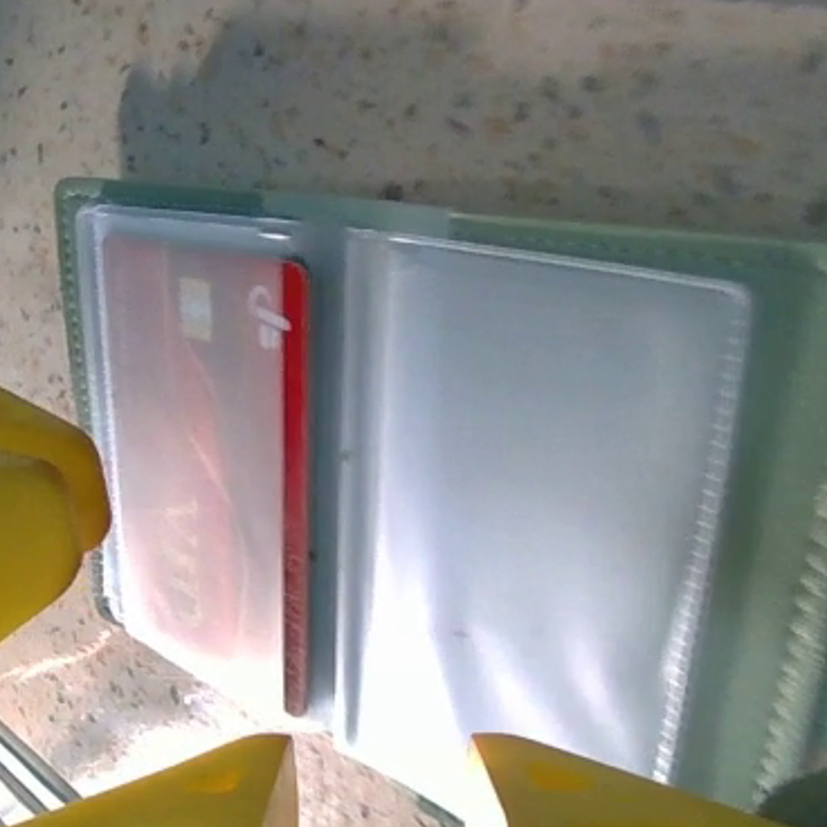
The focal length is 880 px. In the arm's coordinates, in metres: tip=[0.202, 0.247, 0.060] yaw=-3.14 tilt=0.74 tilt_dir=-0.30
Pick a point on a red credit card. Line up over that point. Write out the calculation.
Red credit card: at (207, 342)
Spot straight below the gripper: (578, 636)
Offset right in the picture ≈ -0.071 m
Offset up in the picture ≈ 0.036 m
Picture right, in the arm's axes = (cos(yaw), sin(yaw)) = (cos(-3.14), sin(-3.14)) = (-1.000, -0.002)
Picture up, in the arm's axes = (-sin(yaw), cos(yaw)) = (0.002, -1.000)
Move = offset right · picture right + offset up · picture up = -0.071 · (-1.000, -0.002) + 0.036 · (0.002, -1.000) = (0.071, -0.036) m
Target = tip + move = (0.202, 0.247) + (0.071, -0.036) = (0.273, 0.211) m
Length of the move = √(0.071² + (-0.036)²) = 0.080 m
Lined up before moving (within 0.02 m)? 0.080 ≥ 0.02, so no
